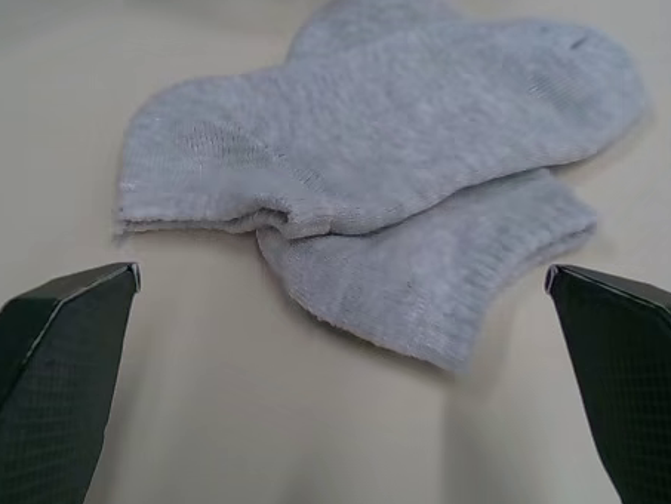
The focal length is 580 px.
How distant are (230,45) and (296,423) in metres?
0.16

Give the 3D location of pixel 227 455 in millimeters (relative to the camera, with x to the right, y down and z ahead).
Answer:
(-23, 43, 122)

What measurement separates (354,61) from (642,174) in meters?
0.10

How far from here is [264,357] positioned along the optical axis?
0.14 meters

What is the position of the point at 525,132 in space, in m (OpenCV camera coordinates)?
(0.060, -0.037, 0.183)

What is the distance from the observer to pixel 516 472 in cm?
11.8

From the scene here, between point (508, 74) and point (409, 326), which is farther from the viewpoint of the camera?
point (508, 74)

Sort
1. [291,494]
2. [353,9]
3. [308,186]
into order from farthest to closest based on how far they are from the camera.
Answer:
[353,9]
[308,186]
[291,494]

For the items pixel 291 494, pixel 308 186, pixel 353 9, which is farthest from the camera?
pixel 353 9

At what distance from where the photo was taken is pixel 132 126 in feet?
0.62

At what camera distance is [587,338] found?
9.4 cm

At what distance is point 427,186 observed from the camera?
16.5 centimetres

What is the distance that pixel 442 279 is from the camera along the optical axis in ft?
0.48

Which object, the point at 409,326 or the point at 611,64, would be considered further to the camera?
the point at 611,64

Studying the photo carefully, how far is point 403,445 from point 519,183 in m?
0.09

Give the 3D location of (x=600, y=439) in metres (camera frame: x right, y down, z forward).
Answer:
(0.040, 0.028, 0.089)

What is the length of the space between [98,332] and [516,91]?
16.3 cm

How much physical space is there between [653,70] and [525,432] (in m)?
0.15

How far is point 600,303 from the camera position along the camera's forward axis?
8.9 cm

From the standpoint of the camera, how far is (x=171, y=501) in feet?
0.38

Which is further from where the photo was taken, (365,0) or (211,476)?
(365,0)

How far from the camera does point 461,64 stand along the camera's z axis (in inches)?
8.26

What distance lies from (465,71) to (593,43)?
5.5 centimetres
